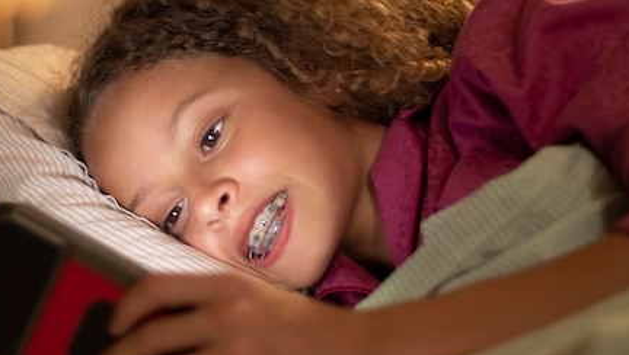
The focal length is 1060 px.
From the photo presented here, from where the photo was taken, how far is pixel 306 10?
102 centimetres

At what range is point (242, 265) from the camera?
34.8 inches

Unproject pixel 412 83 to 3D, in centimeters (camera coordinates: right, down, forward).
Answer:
(9, -9, 99)

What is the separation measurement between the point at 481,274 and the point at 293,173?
259 mm

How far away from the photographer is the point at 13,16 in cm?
249

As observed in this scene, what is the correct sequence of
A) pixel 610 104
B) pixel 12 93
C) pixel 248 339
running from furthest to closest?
pixel 12 93 → pixel 610 104 → pixel 248 339

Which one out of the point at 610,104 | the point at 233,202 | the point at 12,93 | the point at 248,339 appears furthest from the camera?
the point at 12,93

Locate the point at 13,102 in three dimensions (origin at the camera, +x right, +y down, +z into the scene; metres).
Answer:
(-0.29, -0.07, 1.01)

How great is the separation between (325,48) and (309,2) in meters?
0.06

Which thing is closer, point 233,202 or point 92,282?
point 92,282

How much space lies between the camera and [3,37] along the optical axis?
246 centimetres

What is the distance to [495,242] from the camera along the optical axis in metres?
0.67

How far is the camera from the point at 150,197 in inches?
35.9

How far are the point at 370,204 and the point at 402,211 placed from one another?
0.10 meters

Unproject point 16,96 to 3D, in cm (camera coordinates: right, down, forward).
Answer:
(-29, -8, 103)

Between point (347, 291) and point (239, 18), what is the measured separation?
11.0 inches

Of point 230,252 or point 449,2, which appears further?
point 449,2

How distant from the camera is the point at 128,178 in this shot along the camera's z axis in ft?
3.02

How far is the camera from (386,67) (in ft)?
3.25

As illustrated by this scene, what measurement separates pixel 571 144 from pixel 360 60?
331 millimetres

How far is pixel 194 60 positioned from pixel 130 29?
9cm

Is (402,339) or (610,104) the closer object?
(402,339)

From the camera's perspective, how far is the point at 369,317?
0.57 meters
